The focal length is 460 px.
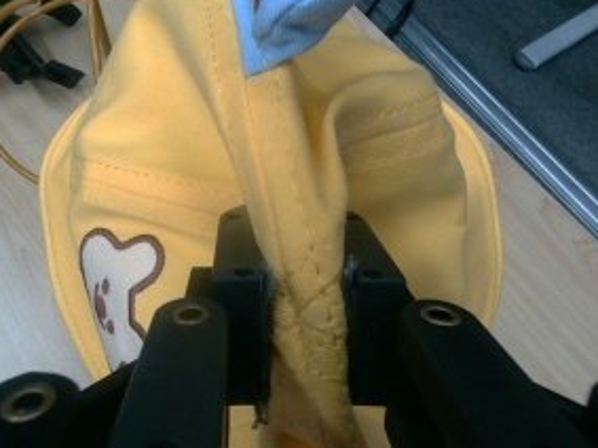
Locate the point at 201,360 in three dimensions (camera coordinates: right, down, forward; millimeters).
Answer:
(-13, 18, 61)

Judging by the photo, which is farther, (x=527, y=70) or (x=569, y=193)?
(x=527, y=70)

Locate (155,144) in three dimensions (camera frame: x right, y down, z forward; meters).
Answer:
(-0.040, -0.022, 0.125)

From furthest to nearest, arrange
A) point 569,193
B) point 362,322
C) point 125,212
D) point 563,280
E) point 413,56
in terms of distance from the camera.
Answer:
1. point 413,56
2. point 569,193
3. point 563,280
4. point 125,212
5. point 362,322

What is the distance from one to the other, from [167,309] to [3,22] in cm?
47.9

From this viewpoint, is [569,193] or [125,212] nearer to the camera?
[125,212]

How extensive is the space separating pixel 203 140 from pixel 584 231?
509mm

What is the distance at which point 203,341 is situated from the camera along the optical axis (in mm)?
65

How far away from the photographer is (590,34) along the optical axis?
59.53 inches

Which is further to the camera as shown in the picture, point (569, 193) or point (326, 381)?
point (569, 193)

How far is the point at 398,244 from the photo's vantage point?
0.155 m

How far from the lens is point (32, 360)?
372 mm

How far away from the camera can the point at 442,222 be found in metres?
0.162

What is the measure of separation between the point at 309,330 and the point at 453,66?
1.443m

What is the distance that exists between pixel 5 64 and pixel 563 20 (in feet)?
5.342

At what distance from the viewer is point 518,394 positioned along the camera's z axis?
60mm

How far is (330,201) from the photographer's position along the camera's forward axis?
89 millimetres

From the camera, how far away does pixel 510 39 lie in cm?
145.5

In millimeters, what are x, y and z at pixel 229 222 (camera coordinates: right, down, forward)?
(-16, 0, 103)

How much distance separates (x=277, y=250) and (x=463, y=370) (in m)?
0.037

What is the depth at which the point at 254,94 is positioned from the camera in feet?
0.274

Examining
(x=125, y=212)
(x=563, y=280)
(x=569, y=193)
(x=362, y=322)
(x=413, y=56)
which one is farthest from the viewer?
(x=413, y=56)

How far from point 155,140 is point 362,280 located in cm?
7.5
